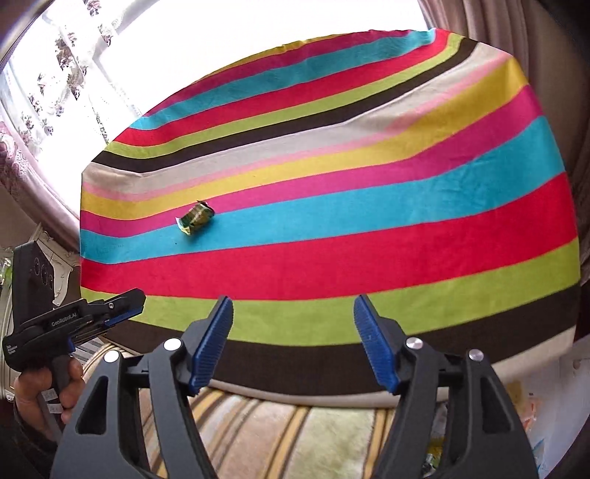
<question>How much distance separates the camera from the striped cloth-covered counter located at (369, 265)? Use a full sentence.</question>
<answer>In this image, the depth of the striped cloth-covered counter located at (369, 265) is roughly 8.1 inches.</answer>
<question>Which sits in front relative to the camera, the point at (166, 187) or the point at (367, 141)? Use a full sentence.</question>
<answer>Between the point at (166, 187) and the point at (367, 141), the one closer to the camera is the point at (367, 141).</answer>
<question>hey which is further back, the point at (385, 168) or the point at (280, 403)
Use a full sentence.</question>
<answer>Of the point at (385, 168) and the point at (280, 403), the camera is farther from the point at (385, 168).</answer>
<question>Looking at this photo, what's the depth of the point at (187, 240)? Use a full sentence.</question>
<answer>Along the camera's viewing axis, the point at (187, 240) is 12.4 inches out.</answer>
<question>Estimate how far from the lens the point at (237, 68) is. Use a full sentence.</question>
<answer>The camera depth at the point at (237, 68) is 17.0 inches.</answer>
